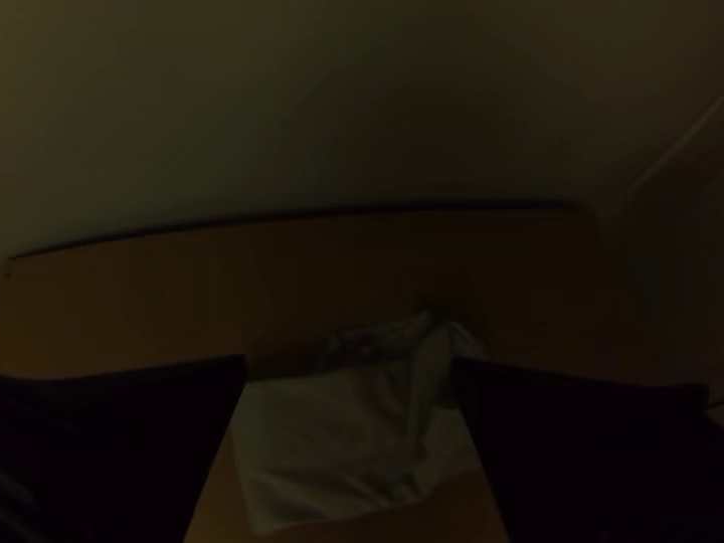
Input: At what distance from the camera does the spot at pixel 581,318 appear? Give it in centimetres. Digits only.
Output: 56.3
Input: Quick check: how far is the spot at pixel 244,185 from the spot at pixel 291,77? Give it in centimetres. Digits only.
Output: 16.8
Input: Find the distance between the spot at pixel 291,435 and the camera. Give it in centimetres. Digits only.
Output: 34.4
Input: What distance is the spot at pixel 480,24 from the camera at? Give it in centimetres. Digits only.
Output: 30.2
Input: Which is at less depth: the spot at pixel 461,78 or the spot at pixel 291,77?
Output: spot at pixel 291,77
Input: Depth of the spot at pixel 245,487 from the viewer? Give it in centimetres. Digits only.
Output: 30.2
